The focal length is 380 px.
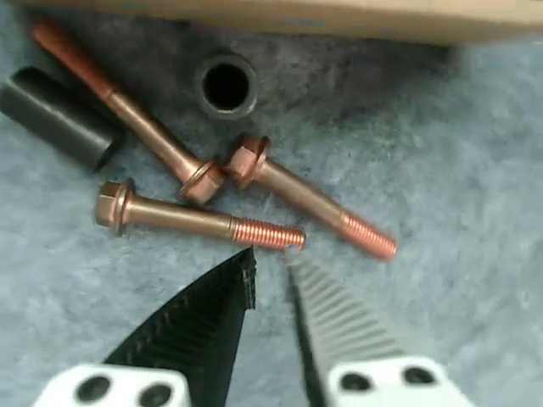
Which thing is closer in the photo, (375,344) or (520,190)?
(375,344)

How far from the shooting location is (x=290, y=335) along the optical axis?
0.163 m

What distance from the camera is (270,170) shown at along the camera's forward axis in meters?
0.134

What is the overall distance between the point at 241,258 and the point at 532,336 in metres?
0.142

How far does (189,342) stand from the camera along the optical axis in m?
0.090

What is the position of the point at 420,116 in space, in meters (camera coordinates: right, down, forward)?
(0.055, -0.032, 0.140)

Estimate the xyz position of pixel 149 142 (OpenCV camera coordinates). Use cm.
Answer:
(-4.0, -2.0, 12.8)

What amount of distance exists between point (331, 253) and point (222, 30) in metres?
0.091

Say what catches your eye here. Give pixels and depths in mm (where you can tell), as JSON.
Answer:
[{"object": "box wall", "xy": [339, 18], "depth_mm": 92}, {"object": "black sleeve", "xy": [225, 84]}]

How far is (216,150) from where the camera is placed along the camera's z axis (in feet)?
0.455

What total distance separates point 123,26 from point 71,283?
9.6 cm

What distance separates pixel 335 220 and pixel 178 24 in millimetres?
87

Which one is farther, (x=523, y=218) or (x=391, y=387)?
(x=523, y=218)

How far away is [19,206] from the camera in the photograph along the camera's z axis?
0.457 ft

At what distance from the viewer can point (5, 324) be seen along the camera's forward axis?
152 mm

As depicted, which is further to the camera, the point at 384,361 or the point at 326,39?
the point at 326,39

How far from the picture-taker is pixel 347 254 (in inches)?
6.06

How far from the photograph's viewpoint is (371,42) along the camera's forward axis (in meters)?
0.133
